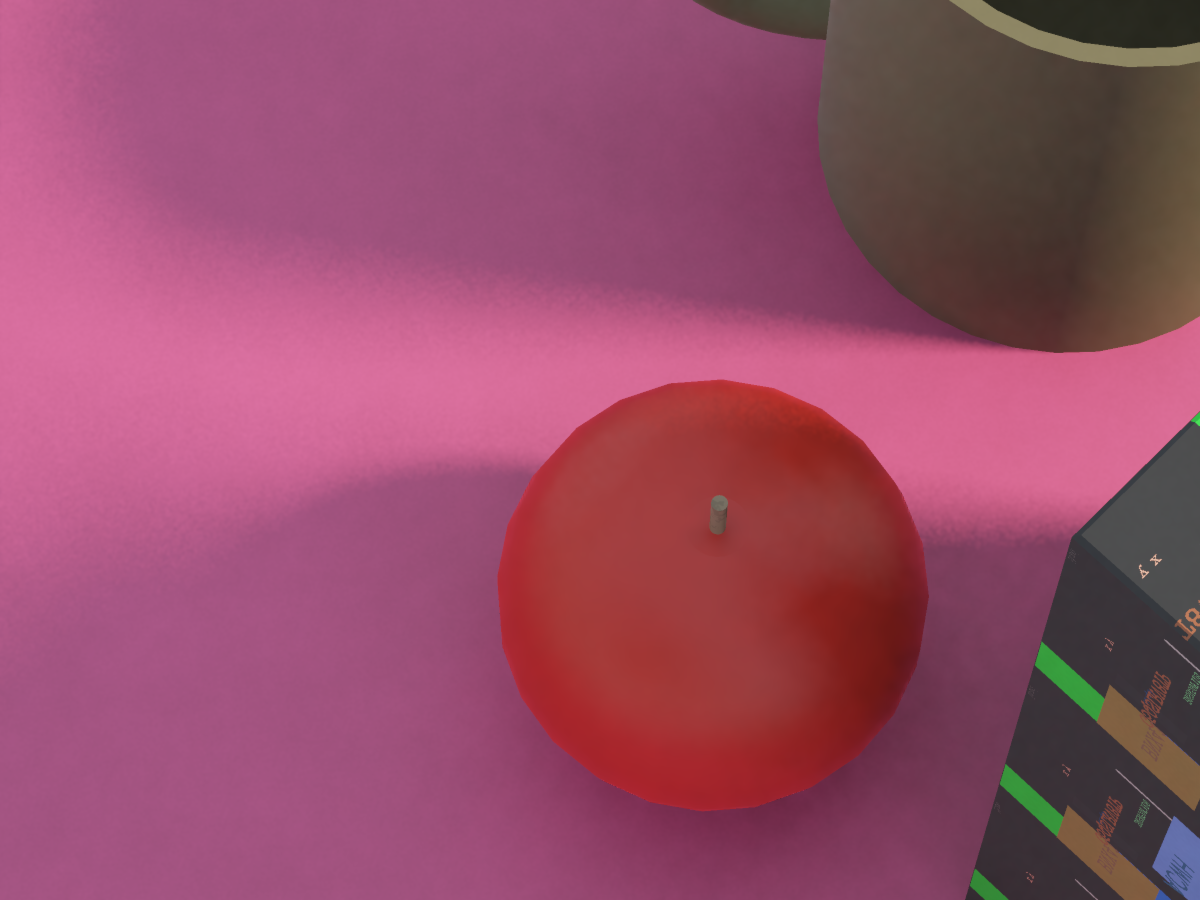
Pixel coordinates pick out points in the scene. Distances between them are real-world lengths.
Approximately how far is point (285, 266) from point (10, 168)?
0.051 metres

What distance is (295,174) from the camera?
766mm

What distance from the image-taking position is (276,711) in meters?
0.731

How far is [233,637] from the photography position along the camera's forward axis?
2.413 ft

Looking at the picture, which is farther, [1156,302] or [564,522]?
[1156,302]

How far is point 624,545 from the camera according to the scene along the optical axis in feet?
2.221

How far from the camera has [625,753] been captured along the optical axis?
686mm

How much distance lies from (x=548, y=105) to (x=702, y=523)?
0.121 metres

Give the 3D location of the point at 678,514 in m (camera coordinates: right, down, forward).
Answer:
(0.012, 0.010, 0.677)

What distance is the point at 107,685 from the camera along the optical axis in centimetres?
73.3

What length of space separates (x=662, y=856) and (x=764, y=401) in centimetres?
8.0

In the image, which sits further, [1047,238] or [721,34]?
[721,34]

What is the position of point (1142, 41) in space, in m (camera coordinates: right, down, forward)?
(0.094, -0.071, 0.771)

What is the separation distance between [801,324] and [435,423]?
0.064 m

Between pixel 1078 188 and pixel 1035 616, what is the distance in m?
0.081

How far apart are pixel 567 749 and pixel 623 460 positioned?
0.048m

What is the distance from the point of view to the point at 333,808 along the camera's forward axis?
72.5cm

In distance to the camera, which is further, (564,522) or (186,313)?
(186,313)

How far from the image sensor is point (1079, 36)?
2.531 ft

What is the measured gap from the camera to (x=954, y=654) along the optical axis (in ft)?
2.411

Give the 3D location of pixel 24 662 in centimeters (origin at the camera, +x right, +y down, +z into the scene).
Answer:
(-9.5, 3.5, 73.4)
